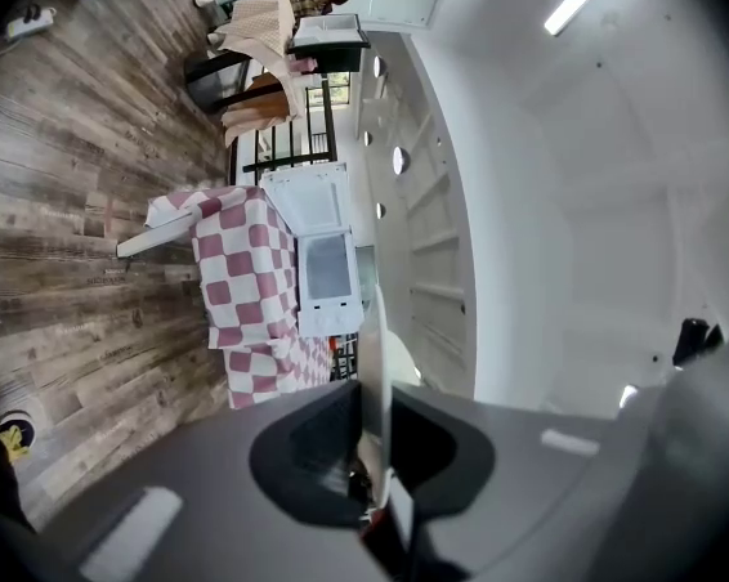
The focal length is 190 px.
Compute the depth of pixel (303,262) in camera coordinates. 803mm
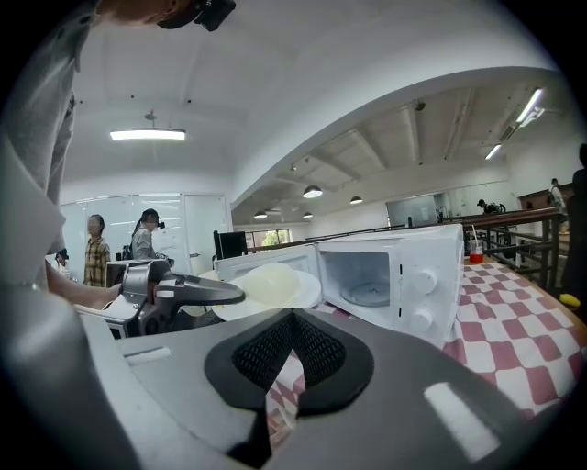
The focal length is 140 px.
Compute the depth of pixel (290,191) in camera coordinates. 5133mm
